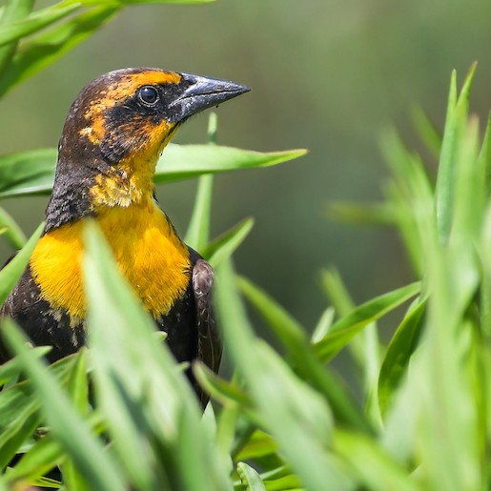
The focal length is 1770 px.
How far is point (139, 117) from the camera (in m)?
0.65
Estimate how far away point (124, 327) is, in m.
0.36
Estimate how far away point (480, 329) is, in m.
0.39
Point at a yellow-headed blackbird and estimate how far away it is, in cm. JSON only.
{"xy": [122, 215], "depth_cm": 63.1}
